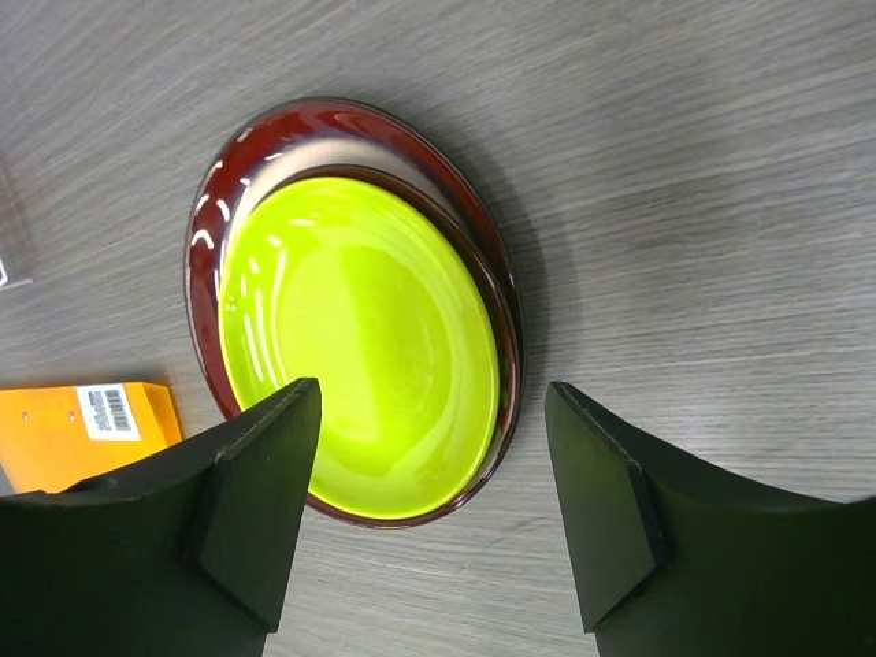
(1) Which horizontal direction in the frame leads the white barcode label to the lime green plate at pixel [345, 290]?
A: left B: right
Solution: B
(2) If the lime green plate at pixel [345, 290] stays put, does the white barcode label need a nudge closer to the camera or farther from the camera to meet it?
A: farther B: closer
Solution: B
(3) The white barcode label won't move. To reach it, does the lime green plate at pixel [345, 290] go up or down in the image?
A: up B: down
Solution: B
